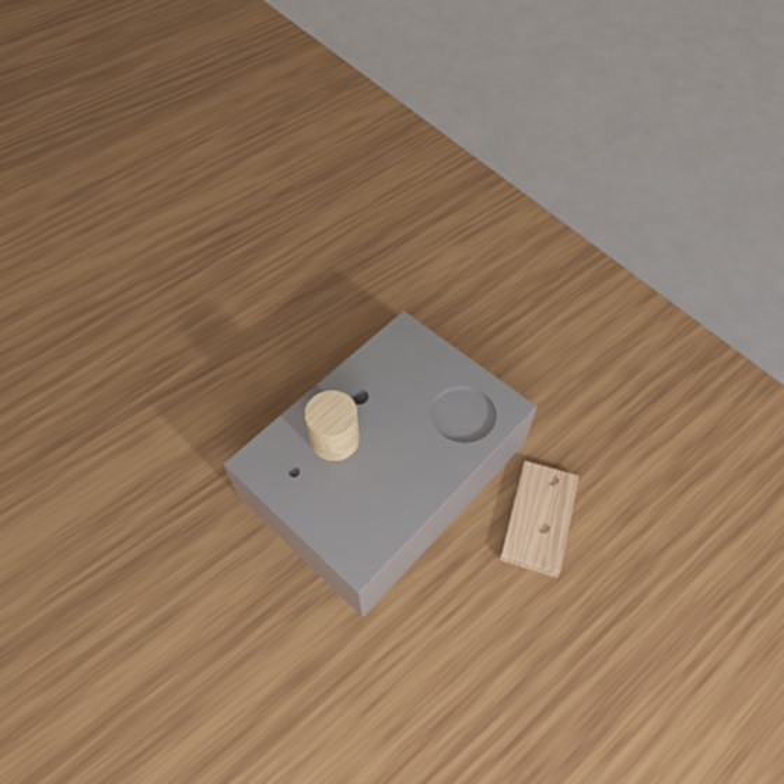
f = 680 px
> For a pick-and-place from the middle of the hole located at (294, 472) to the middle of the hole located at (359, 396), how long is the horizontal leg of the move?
72 mm
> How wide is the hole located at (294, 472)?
8 mm
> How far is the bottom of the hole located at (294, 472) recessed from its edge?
12 mm
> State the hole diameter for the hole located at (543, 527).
9 mm
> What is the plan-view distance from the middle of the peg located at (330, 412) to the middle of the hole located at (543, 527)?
151 mm
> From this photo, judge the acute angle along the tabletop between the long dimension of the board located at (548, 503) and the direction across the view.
72 degrees
